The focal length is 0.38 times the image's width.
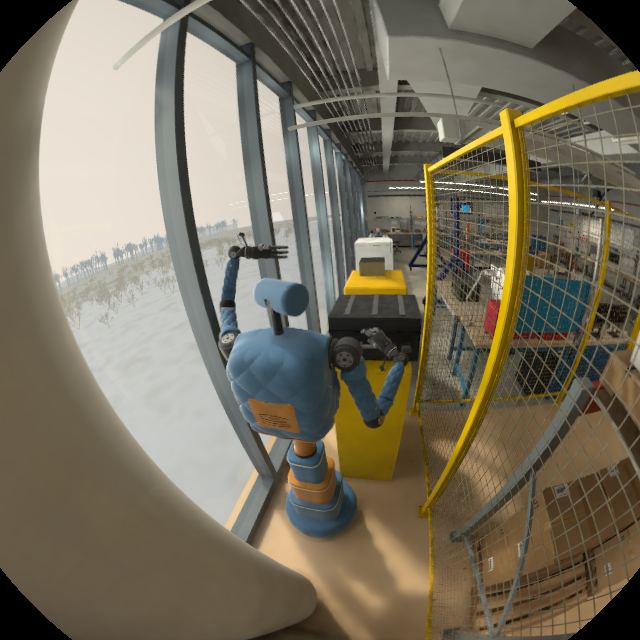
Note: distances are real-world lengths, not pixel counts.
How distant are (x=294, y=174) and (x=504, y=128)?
2347 millimetres

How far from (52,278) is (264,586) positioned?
84.7 centimetres

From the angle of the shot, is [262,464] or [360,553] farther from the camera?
[262,464]

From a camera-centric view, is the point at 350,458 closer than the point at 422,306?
Yes

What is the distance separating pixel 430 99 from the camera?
199.1cm

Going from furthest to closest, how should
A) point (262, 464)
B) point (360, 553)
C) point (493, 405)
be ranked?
1. point (493, 405)
2. point (262, 464)
3. point (360, 553)

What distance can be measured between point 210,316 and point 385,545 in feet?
6.583

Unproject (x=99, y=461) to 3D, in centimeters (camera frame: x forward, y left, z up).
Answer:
(15.4, 23.9, -15.4)

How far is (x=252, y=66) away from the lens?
1141 mm

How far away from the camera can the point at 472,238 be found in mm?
10799

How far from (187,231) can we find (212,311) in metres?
0.427

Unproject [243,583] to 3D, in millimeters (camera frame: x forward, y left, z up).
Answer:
(297, 173, -596)

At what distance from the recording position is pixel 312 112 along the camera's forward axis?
275.9cm

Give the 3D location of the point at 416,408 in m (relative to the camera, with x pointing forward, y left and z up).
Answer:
(2.419, -1.061, -0.973)

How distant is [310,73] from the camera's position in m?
2.430

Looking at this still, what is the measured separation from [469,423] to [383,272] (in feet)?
6.878

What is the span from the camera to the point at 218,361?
1.269 meters

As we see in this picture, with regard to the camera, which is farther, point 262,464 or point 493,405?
point 493,405

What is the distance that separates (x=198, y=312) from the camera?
3.773 feet

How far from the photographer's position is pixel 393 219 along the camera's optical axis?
11.593m

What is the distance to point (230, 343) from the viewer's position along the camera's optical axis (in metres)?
0.962

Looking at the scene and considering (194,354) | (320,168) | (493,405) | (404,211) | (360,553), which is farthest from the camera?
(404,211)

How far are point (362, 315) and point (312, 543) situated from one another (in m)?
1.760
